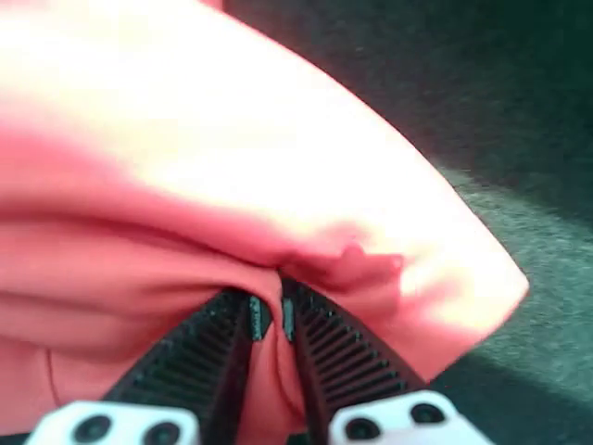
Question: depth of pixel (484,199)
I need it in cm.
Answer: It's about 15.7 centimeters away.

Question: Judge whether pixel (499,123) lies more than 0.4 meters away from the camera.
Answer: No

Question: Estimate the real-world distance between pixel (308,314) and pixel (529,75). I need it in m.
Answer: That's roughly 0.113 meters.

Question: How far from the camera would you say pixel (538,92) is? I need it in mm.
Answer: Somewhere near 147 millimeters.

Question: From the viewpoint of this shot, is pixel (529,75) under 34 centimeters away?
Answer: Yes

